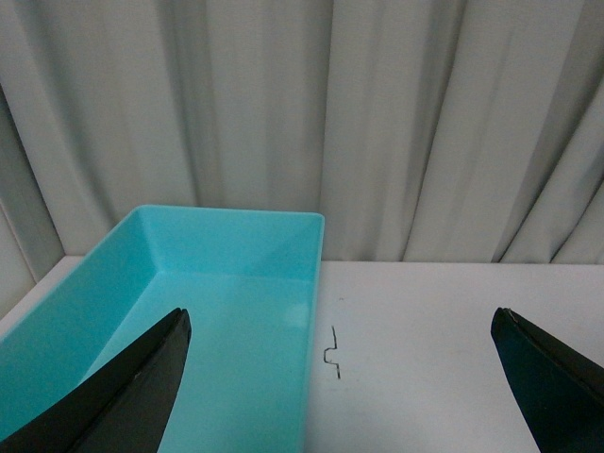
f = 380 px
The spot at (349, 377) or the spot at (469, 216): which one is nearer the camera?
The spot at (349, 377).
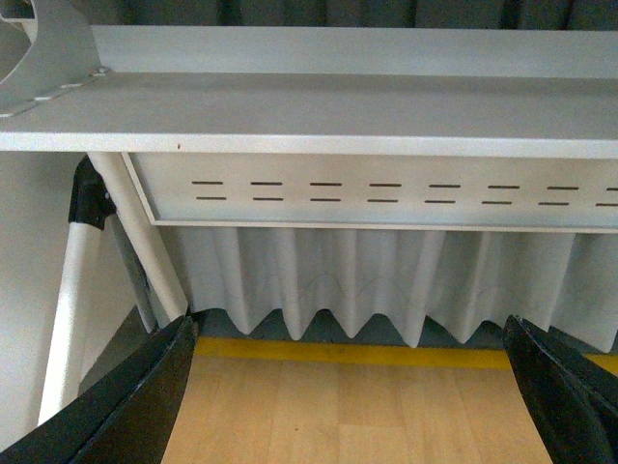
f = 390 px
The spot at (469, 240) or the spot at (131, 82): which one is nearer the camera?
The spot at (131, 82).
